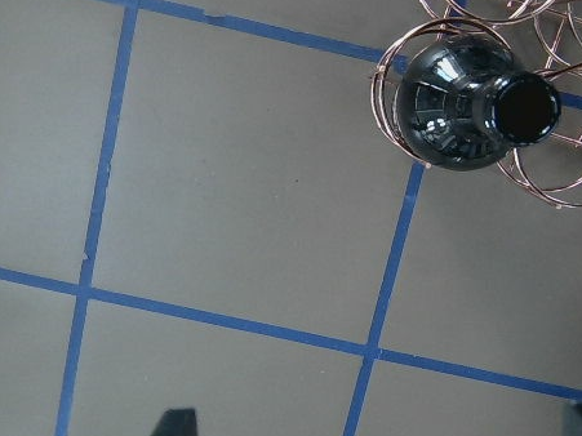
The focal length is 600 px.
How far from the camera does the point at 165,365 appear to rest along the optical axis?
520 millimetres

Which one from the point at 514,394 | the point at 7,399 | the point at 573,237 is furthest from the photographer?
the point at 7,399

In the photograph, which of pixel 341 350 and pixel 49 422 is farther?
pixel 49 422

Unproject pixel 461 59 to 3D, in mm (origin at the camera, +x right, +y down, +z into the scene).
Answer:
(85, -79, 292)

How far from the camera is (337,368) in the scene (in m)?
0.510

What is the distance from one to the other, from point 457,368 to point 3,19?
458 mm

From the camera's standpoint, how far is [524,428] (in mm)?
510

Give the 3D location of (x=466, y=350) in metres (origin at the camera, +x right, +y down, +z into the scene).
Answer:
(0.148, 0.112, 0.498)

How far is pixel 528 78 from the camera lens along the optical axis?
20.7 cm

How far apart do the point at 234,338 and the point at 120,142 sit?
18.5 centimetres

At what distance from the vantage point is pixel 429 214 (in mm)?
476

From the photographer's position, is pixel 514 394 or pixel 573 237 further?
pixel 514 394

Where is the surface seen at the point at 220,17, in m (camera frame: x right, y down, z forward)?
(-0.054, -0.153, 0.455)

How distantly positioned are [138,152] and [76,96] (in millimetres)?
64

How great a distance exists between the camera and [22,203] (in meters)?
0.498

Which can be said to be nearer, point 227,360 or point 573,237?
point 573,237

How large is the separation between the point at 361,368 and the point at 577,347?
183 millimetres

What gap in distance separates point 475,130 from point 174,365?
1.138 ft

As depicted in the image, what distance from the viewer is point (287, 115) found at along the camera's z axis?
46.7 cm

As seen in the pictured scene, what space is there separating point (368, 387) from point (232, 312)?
132mm

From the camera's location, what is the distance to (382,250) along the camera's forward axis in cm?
48.5

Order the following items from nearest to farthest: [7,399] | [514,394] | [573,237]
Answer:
[573,237], [514,394], [7,399]

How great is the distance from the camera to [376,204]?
0.477m
